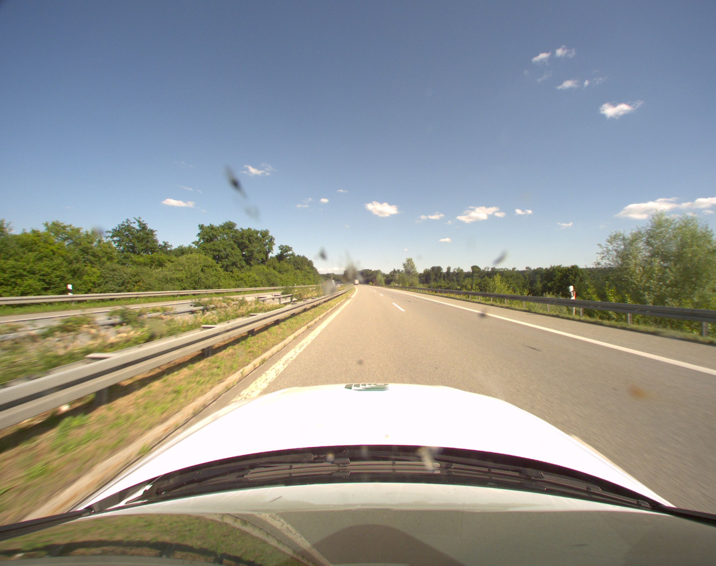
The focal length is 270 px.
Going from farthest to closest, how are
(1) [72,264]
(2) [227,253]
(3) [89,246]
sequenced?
(2) [227,253] > (3) [89,246] > (1) [72,264]

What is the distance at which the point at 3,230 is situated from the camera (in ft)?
48.1

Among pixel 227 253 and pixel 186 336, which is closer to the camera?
pixel 186 336

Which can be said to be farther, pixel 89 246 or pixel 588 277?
pixel 89 246

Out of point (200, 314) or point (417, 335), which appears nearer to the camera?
point (200, 314)

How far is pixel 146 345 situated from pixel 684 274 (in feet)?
62.7

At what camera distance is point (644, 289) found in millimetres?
12252

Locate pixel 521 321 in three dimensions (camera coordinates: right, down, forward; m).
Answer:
(5.78, 1.45, 9.78)

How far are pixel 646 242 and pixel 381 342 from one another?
16.4m

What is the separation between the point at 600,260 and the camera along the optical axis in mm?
15935

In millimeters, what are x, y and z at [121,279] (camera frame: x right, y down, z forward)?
(-17847, -135, 19774)

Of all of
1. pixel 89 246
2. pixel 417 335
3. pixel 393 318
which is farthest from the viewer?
pixel 89 246

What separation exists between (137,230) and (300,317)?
41676 millimetres

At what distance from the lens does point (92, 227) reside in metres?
19.2

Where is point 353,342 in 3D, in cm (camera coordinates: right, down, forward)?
(-23, 154, 680)

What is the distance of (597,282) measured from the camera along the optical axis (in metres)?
15.2

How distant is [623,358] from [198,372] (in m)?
7.51

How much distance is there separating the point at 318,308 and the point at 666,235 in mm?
17936

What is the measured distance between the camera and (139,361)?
314 cm

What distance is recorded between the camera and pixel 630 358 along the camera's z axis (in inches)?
200

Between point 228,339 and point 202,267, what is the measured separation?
96.7 ft

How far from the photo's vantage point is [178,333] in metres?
4.33

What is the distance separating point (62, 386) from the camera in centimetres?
235
